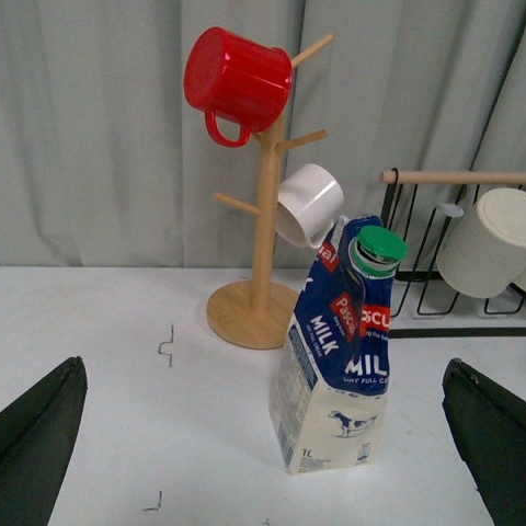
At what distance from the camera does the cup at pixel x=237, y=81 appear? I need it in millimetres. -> 347 mm
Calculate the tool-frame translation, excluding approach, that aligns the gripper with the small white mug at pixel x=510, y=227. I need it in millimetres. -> right: 274 mm and down: 104 mm
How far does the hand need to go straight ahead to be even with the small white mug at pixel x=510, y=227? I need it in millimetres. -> 305 mm
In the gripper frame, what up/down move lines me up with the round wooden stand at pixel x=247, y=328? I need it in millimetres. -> down: 242 mm
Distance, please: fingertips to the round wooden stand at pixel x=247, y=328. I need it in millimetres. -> 407 mm
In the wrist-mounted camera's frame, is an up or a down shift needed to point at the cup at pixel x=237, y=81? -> up
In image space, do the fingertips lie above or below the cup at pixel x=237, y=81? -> below
